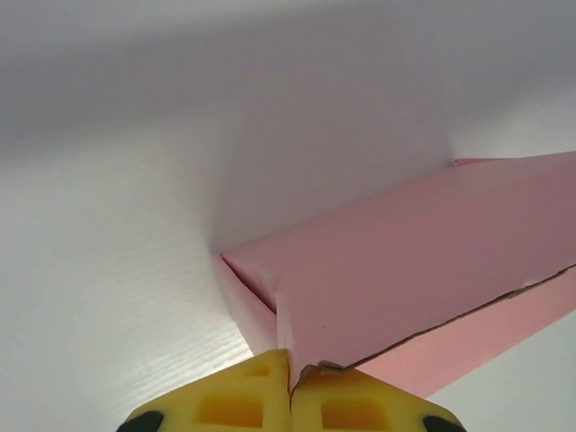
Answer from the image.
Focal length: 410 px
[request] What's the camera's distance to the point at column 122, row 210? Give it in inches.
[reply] 7.3 inches
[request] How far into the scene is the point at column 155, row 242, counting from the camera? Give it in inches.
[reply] 7.5 inches
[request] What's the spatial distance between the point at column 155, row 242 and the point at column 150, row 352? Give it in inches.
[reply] 2.1 inches
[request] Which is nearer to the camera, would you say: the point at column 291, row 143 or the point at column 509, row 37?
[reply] the point at column 291, row 143
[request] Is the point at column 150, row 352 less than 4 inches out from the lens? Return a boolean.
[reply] false
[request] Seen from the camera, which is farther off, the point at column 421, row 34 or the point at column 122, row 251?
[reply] the point at column 421, row 34
